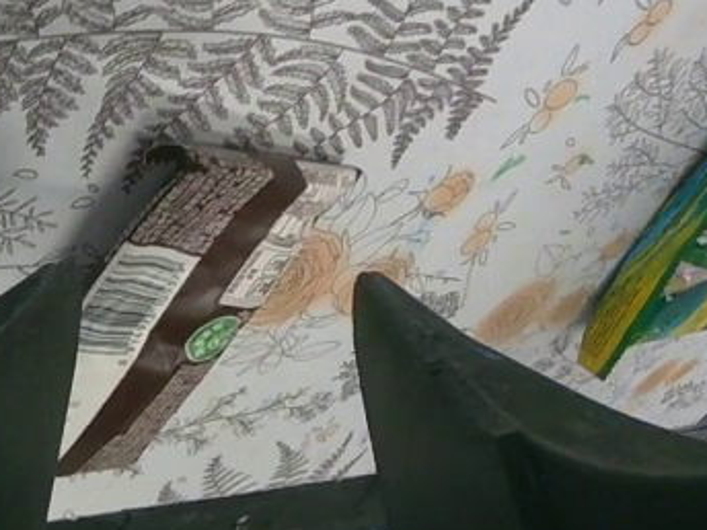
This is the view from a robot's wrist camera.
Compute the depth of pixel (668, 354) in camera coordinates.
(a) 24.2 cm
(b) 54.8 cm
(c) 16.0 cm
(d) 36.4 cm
b
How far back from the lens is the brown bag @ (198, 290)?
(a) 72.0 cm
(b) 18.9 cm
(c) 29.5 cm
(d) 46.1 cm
b
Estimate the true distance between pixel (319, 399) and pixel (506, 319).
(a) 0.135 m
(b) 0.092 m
b
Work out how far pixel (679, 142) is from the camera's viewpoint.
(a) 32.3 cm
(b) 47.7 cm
a
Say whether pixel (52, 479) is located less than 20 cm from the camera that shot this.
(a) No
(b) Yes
b
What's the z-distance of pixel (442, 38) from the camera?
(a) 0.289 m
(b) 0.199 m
b
